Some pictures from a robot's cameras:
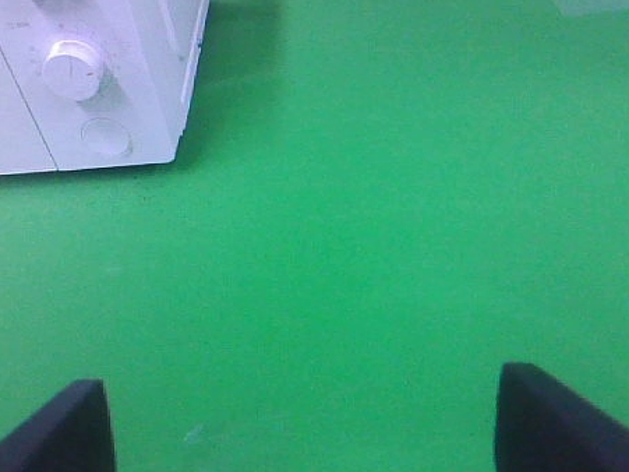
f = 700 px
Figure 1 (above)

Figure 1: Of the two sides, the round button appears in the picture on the left.
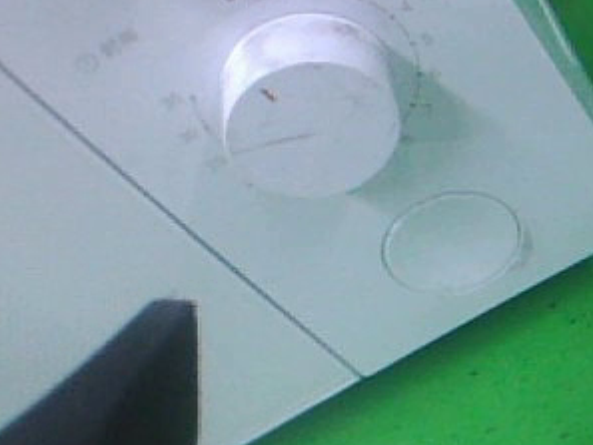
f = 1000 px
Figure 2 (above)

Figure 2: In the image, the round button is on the right.
